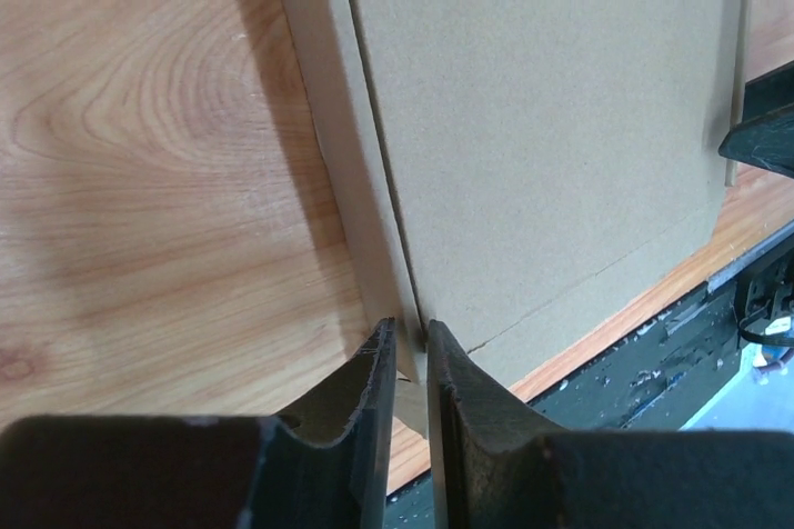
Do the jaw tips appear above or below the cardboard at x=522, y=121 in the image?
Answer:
below
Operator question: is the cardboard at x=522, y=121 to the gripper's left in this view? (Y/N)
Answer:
N
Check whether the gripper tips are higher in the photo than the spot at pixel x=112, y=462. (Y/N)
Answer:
Y
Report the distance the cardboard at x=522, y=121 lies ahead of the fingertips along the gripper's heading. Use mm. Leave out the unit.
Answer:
51
